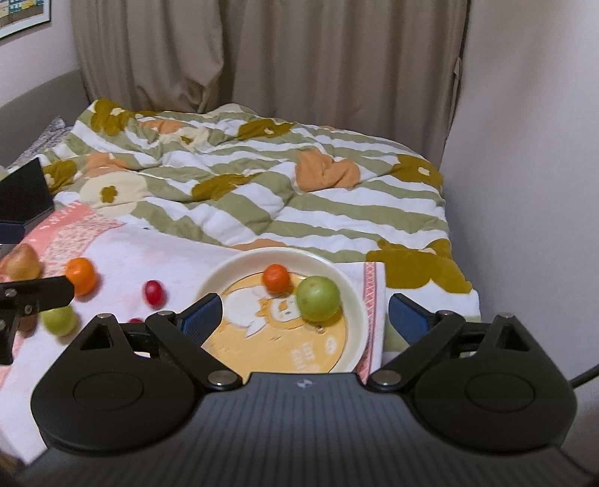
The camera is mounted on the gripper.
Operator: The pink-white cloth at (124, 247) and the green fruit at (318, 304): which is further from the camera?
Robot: pink-white cloth
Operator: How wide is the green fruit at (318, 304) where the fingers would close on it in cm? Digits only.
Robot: 4.9
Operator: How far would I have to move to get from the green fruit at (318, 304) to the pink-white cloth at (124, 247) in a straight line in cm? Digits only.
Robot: 32.6
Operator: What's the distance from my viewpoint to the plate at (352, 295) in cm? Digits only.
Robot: 32.4
